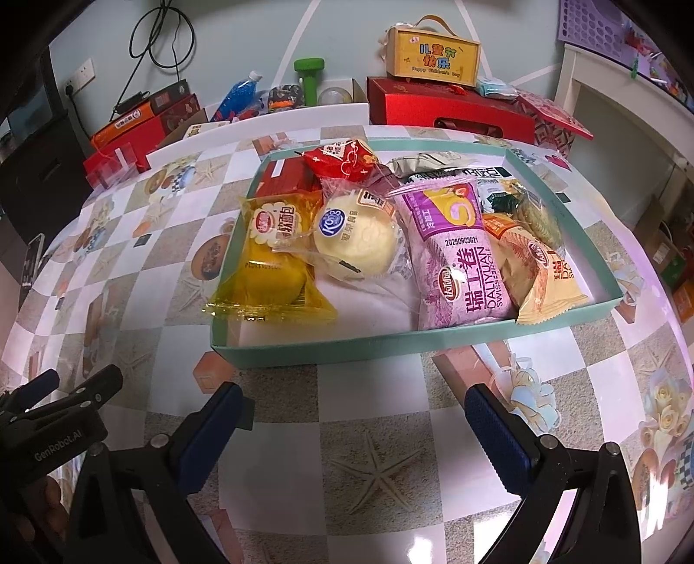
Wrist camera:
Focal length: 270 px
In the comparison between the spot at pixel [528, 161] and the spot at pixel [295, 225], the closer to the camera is the spot at pixel [295, 225].
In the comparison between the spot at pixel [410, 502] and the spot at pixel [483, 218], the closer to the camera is the spot at pixel [410, 502].
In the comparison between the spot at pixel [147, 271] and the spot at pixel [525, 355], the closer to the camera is the spot at pixel [525, 355].
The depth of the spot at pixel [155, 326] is 0.170 m.
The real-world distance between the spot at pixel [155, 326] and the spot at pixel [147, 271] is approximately 0.074 m.
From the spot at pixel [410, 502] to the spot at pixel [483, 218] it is 0.178 m.
